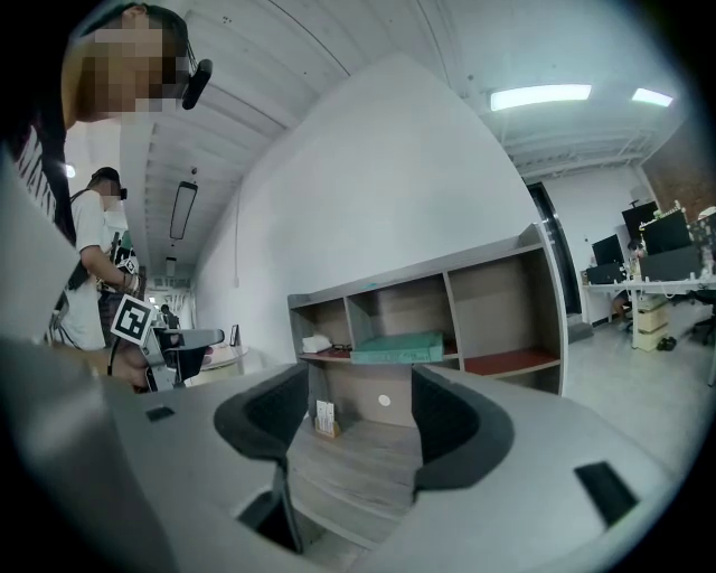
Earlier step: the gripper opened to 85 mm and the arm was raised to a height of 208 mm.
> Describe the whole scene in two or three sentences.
A gripper with two dark jaws points towards a grey shelf unit against a white wall, with a flat teal item and a few small things on it. People wearing dark caps stand on the left, one of them near a device with a black-and-white square marker. On the right, there are white desks with dark monitors under bright ceiling lights.
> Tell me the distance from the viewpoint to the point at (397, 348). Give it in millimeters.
Somewhere near 415 mm.
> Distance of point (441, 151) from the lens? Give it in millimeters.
It's roughly 496 mm from the lens.
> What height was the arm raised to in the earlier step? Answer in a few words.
208 mm
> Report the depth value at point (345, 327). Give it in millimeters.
Estimated at 692 mm.
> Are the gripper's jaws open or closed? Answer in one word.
Open
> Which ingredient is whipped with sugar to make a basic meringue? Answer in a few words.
Egg whites
